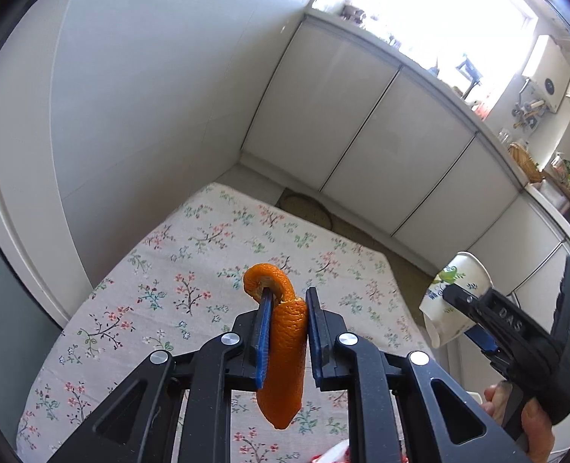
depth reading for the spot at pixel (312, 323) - 88 millimeters.
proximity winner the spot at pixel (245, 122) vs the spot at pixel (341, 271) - The spot at pixel (341, 271).
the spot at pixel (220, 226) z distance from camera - 379 millimeters.
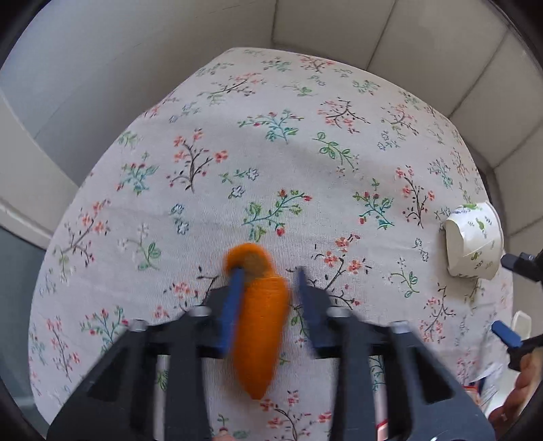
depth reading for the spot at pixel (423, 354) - 48 millimeters.
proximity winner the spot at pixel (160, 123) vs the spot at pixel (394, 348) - The spot at pixel (394, 348).
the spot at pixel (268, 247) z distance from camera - 138 millimeters.
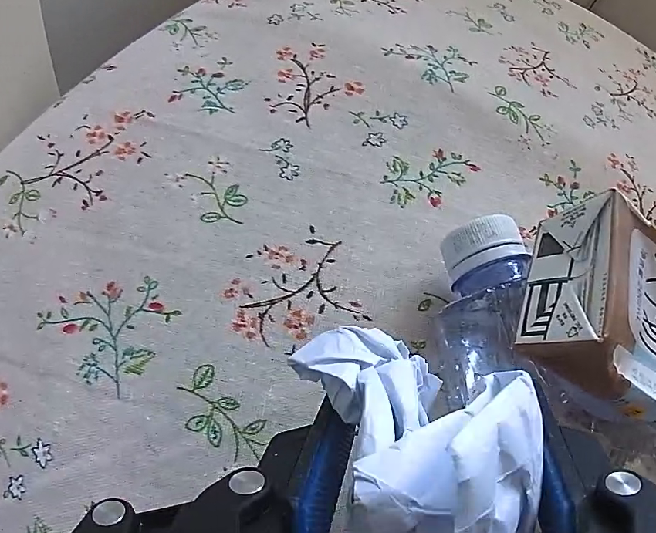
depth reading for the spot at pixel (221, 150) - 208 millimeters.
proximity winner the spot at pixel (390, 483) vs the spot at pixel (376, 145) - The spot at pixel (390, 483).
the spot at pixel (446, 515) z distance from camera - 75 millimeters.
